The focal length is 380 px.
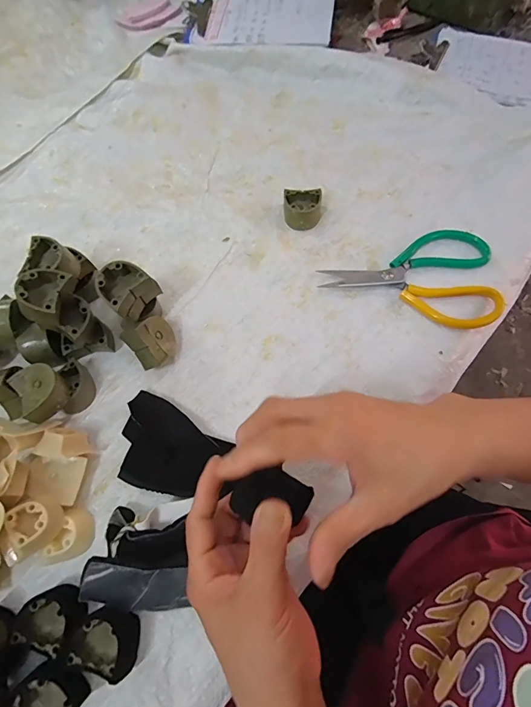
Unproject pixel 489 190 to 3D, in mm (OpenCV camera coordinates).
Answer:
(276, -202, 468)

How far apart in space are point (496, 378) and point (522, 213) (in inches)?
29.66

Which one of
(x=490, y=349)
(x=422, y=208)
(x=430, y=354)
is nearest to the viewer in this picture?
(x=430, y=354)

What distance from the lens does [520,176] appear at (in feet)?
1.54

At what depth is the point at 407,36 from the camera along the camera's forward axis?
1.925 feet

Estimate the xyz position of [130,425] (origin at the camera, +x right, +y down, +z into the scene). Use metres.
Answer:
(-0.131, 0.070, 0.370)

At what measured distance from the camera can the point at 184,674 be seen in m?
0.30

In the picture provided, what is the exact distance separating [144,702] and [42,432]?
9.10 inches

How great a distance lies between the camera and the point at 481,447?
0.22 meters

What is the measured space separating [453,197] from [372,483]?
40.5 centimetres

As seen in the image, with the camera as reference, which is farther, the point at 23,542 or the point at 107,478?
the point at 107,478

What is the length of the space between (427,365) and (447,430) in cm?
17.1

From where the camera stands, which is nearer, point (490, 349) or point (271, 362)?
point (271, 362)

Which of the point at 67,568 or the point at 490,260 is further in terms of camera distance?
the point at 490,260

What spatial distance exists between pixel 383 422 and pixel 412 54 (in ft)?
1.98

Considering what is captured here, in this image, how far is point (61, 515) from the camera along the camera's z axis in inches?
13.03

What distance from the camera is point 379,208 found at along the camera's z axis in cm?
46.0

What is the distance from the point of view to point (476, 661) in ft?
0.65

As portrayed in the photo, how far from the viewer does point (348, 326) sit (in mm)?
409

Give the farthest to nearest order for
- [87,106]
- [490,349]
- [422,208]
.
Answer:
[490,349] > [87,106] > [422,208]

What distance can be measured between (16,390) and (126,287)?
13.7 cm

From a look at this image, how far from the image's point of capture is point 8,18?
0.63m

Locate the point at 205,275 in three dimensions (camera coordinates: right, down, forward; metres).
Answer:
(-0.069, -0.091, 0.441)
